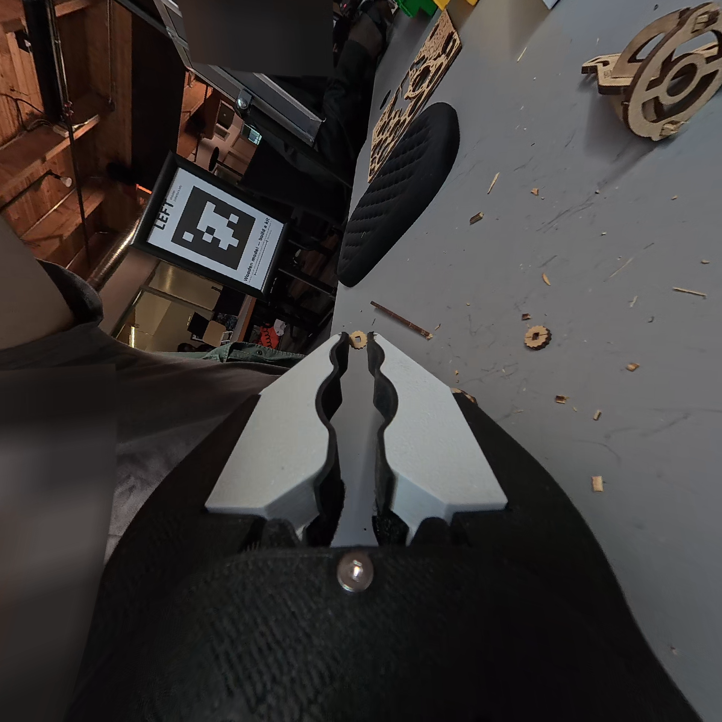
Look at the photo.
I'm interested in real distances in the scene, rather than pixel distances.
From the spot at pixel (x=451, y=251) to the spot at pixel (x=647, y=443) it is 0.151 meters.
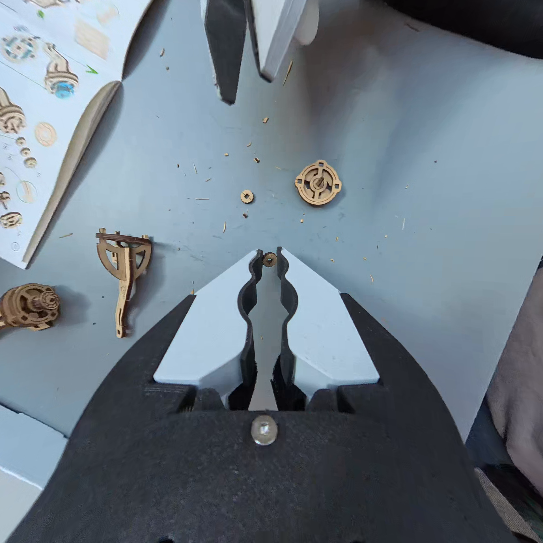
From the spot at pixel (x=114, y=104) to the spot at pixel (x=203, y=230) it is 0.108 meters.
